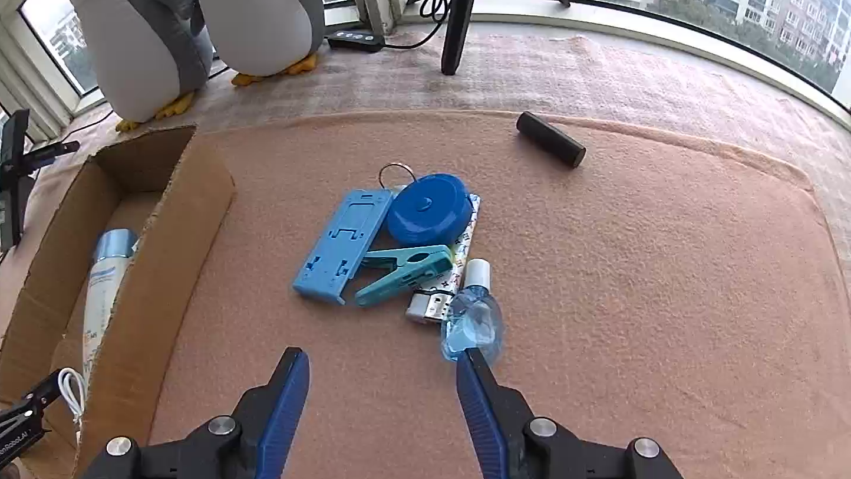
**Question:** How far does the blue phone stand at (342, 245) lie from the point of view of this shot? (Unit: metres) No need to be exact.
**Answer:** 0.21 metres

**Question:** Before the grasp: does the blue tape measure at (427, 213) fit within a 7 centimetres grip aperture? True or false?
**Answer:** true

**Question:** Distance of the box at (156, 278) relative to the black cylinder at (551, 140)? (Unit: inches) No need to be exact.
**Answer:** 10 inches

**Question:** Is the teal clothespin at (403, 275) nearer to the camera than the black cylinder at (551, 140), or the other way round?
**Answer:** the teal clothespin

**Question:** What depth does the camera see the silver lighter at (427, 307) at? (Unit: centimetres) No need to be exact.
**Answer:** 18 centimetres

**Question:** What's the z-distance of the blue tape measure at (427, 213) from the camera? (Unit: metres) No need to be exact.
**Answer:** 0.19 metres

